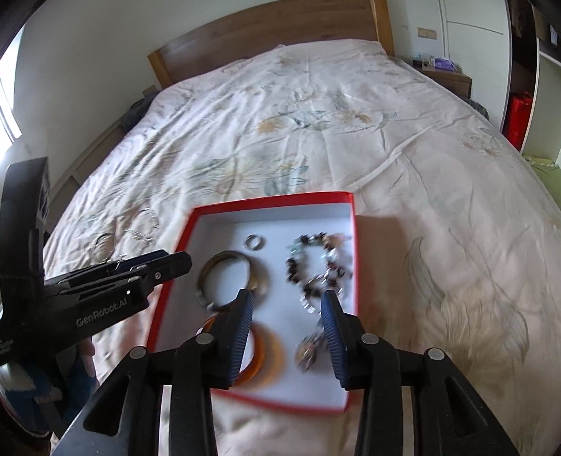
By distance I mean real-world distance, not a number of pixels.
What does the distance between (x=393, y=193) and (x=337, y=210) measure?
78 millimetres

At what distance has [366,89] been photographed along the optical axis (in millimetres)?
530

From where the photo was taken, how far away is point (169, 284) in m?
0.236

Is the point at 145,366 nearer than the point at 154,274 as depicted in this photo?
Yes

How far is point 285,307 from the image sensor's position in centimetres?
21.0

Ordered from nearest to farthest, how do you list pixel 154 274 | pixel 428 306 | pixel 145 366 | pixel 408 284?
pixel 145 366 → pixel 154 274 → pixel 428 306 → pixel 408 284

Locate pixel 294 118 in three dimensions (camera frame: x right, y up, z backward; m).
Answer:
(0.029, 0.245, -0.467)

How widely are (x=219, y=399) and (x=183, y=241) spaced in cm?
18.9

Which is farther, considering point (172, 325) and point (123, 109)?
point (123, 109)

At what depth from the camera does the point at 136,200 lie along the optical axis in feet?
1.358

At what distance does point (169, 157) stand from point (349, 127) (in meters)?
0.426

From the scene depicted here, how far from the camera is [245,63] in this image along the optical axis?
3.458ft

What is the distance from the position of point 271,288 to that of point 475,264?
0.219 metres

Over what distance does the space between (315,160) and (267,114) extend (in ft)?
0.900

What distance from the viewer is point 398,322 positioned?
171 millimetres

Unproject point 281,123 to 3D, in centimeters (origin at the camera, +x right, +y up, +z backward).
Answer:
(0.1, 23.2, -46.6)

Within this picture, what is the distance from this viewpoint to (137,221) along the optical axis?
15.01 inches

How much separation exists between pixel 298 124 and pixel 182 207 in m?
0.286

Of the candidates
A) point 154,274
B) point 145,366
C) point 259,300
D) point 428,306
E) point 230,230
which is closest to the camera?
point 145,366

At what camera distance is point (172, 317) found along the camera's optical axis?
0.228m

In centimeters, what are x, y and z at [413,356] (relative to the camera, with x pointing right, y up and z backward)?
(5.0, -4.8, -6.4)

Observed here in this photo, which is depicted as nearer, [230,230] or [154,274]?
[154,274]

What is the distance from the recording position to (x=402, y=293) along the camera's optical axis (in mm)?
185
